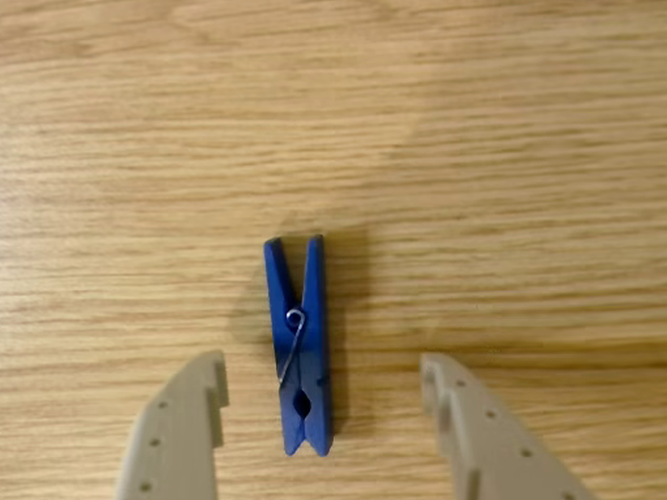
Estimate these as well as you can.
Query: From this vantage point, how far off is the spot at (255, 240)? Give it in inches.
Result: 5.6
Query: What distance separates the spot at (611, 30) from the camera? Give it in inches.
Result: 4.6
Query: Report the depth value at the blue peg at (301, 345). Give it in inches.
Result: 5.3
Query: At what distance from the camera does the spot at (374, 255) appear? Give it in inches.
Result: 5.4
Query: If you stretched a string from the spot at (123, 314) straight to the blue peg at (301, 345), how long would it be? Give it in inches.
Result: 2.0
Query: Which is the far one, the spot at (659, 410) or the spot at (123, 314)?
Result: spot at (123, 314)
Query: Checking: how far is the spot at (611, 30) from the spot at (632, 291)? Give it in inches.
Result: 2.4
Query: At what distance from the camera does the spot at (632, 291) appear? Give it in inches.
Result: 4.9
